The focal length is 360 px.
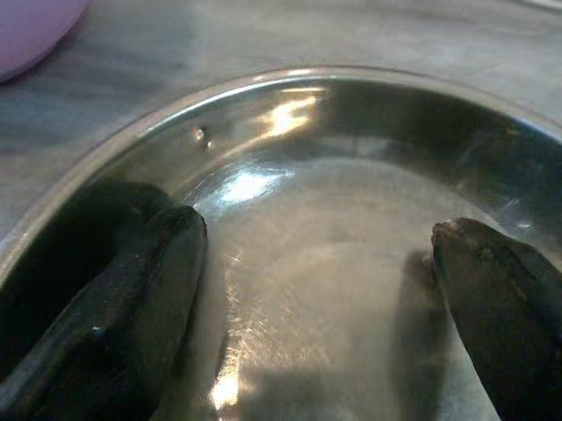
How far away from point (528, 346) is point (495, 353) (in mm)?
10

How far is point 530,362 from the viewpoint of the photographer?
62 mm

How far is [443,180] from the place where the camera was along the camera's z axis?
0.12 m

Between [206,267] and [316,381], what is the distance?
42 millimetres

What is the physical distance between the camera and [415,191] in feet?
0.39

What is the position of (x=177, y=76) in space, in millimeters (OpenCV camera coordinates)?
(-39, -49, 135)

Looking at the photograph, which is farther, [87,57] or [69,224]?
[87,57]

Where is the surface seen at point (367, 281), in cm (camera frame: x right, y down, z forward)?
(2.5, 2.2, 10.3)

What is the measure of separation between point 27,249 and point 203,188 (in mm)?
47

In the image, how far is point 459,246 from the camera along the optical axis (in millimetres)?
88

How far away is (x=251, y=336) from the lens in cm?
9.3

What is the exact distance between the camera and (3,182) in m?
0.10

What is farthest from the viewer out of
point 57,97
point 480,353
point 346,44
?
point 346,44

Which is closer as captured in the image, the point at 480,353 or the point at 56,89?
the point at 480,353

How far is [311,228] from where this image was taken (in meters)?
0.11

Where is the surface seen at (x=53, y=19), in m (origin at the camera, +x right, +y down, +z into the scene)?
(-0.095, -0.077, 0.148)

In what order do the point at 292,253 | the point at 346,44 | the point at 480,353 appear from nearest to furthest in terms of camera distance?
the point at 480,353, the point at 292,253, the point at 346,44

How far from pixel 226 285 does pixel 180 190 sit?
0.102 feet

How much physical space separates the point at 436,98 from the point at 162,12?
0.12 metres

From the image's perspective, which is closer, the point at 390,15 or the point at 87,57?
the point at 87,57

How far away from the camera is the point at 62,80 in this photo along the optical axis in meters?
0.13

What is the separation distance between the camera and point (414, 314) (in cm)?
9.9

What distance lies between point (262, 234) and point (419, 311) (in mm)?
50
